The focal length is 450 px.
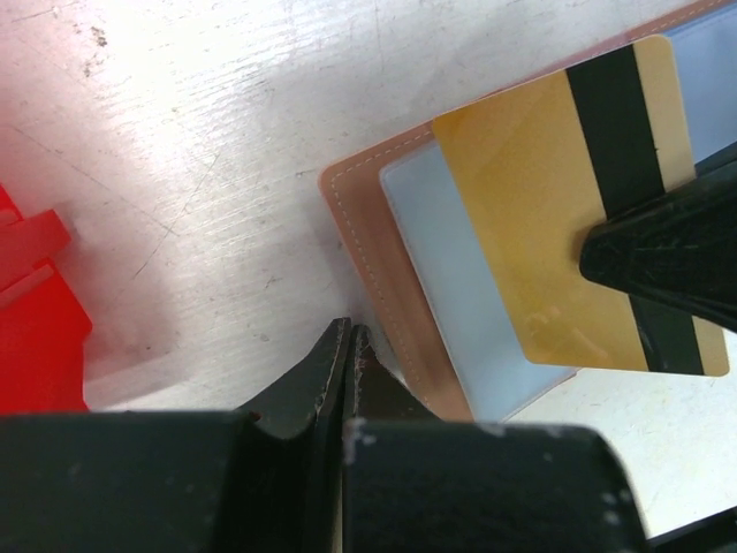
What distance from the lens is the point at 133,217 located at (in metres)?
0.13

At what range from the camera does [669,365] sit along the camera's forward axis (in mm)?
119

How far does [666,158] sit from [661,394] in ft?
0.44

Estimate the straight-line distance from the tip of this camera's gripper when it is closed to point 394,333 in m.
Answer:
0.01

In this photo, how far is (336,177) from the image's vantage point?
0.439ft

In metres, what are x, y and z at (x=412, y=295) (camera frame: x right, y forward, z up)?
(0.015, 0.146, -0.004)

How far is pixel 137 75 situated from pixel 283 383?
0.09m

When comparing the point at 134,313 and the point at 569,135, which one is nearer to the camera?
the point at 569,135

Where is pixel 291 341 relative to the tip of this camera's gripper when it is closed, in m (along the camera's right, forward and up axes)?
(-0.020, 0.001, -0.003)

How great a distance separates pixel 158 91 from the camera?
0.389 ft

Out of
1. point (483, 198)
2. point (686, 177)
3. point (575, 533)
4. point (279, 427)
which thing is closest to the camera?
point (575, 533)

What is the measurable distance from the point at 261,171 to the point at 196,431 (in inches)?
4.24

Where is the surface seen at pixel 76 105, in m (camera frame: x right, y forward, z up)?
(-0.075, 0.117, 0.046)

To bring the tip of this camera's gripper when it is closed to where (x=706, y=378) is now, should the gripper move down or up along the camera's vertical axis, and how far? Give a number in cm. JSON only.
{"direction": "down", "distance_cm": 2.3}

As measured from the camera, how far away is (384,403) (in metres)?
0.08

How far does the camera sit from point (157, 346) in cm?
14.4

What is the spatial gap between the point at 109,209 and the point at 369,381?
90 mm

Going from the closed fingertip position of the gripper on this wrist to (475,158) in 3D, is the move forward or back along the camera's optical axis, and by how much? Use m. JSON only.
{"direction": "back", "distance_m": 0.030}

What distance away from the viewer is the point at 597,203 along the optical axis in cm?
10.5

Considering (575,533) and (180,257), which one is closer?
(575,533)

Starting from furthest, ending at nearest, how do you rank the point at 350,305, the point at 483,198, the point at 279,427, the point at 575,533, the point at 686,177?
the point at 350,305 > the point at 483,198 > the point at 686,177 > the point at 279,427 > the point at 575,533

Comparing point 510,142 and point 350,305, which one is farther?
point 350,305

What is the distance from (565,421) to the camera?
183 mm

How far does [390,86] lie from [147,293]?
0.309ft

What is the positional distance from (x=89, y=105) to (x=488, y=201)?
10.9cm

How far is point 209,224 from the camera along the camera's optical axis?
0.435 ft

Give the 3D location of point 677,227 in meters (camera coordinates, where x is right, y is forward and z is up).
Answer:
(0.063, 0.090, 0.011)
